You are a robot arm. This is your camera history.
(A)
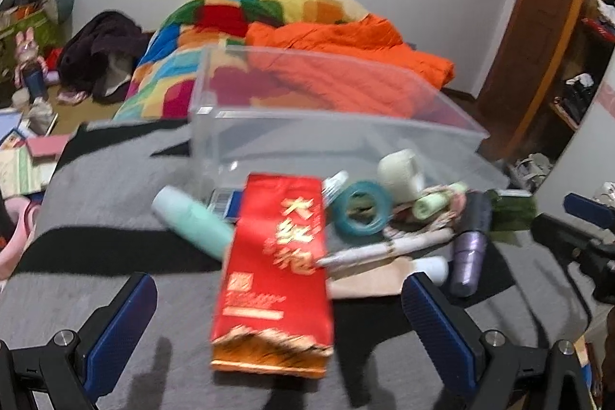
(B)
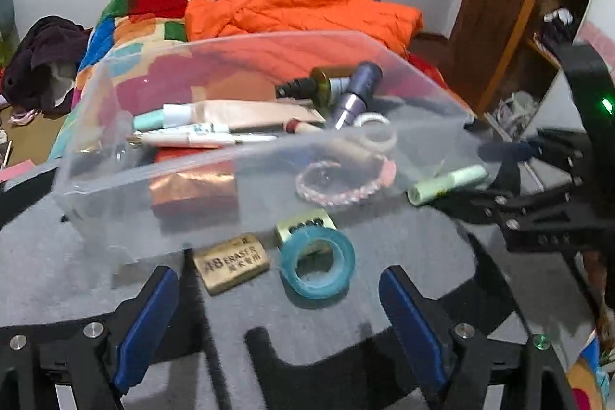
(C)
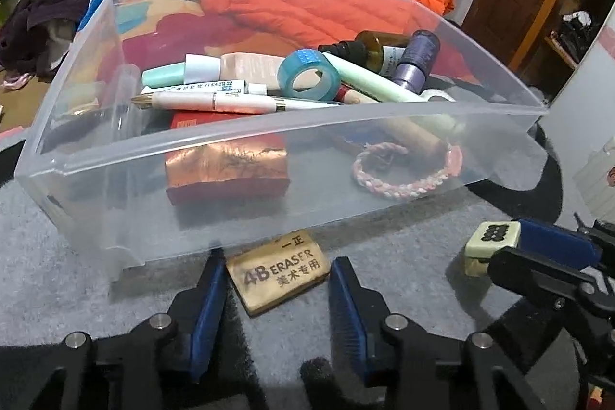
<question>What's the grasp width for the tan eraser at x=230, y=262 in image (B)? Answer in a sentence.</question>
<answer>The tan eraser at x=230, y=262 in image (B) is roughly 2.6 cm across.</answer>
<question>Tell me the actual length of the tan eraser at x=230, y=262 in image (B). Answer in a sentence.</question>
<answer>The estimated length of the tan eraser at x=230, y=262 in image (B) is 4.1 cm.</answer>
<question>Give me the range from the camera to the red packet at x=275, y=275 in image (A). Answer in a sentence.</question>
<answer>Seen from the camera, the red packet at x=275, y=275 in image (A) lies at a depth of 14.9 cm.</answer>
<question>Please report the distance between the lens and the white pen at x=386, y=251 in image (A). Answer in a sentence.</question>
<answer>The range from the camera to the white pen at x=386, y=251 in image (A) is 18.0 cm.</answer>
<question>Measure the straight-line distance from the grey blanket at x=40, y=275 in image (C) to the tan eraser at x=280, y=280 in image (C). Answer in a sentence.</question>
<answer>Between the grey blanket at x=40, y=275 in image (C) and the tan eraser at x=280, y=280 in image (C), the distance is 11.9 cm.</answer>
